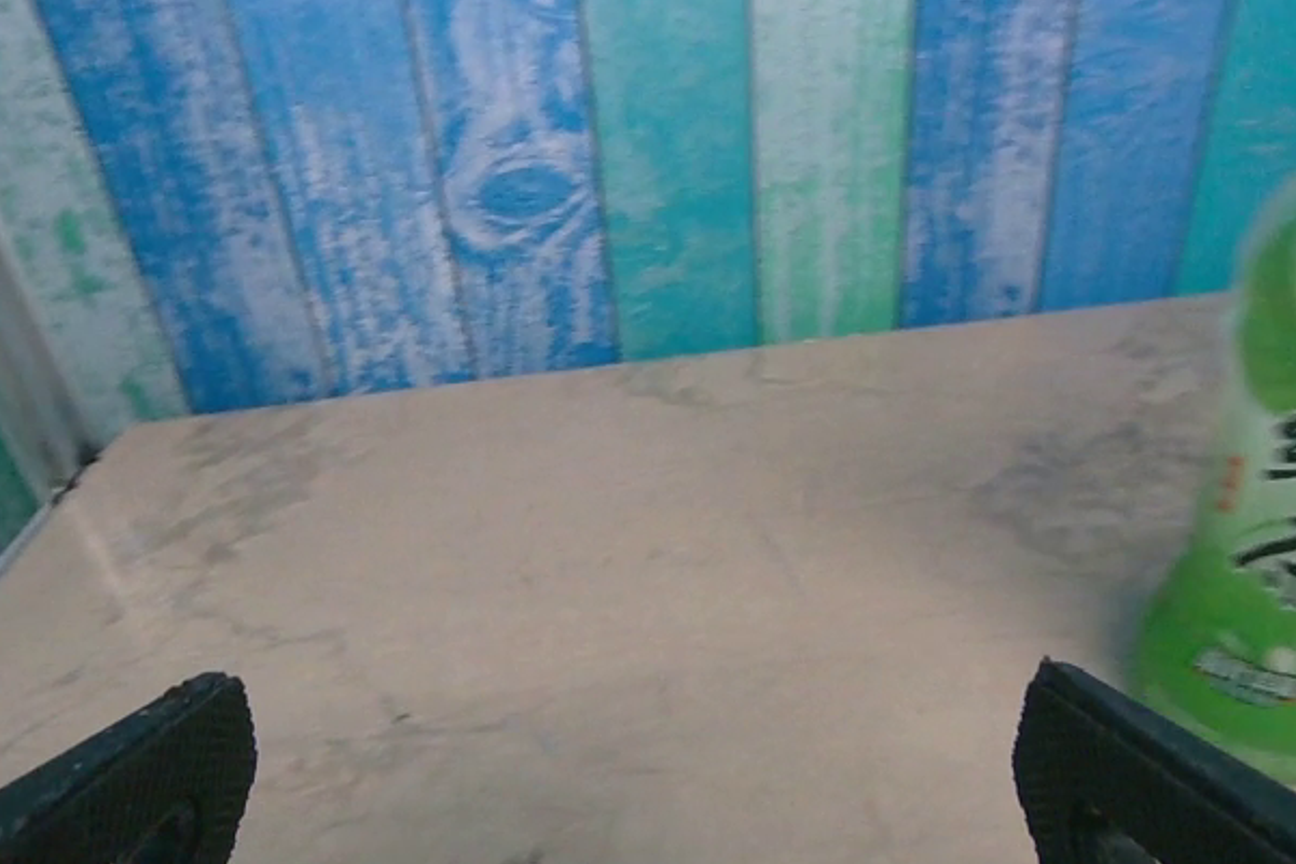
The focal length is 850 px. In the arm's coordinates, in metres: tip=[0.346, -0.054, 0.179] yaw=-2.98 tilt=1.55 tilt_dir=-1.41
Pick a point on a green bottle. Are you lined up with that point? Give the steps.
Green bottle: at (1223, 653)
Spot straight below the gripper: below the image
Gap right in the image ≈ 0.164 m
Gap up in the image ≈ 0.115 m
Image right, in the arm's axes = (cos(yaw), sin(yaw)) = (cos(-2.98), sin(-2.98)) = (-0.987, -0.161)
Image up, in the arm's axes = (-sin(yaw), cos(yaw)) = (0.161, -0.987)
Move = gap right × image right + gap up × image up = 0.164 × (-0.987, -0.161) + 0.115 × (0.161, -0.987) = (-0.143, -0.140) m
Goal = tip + move = (0.346, -0.054) + (-0.143, -0.140) = (0.203, -0.194) m
Distance to move = √((-0.143)² + (-0.140)²) = 0.200 m
Lined up (within 0.02 m)? 0.200 ≥ 0.02, so no
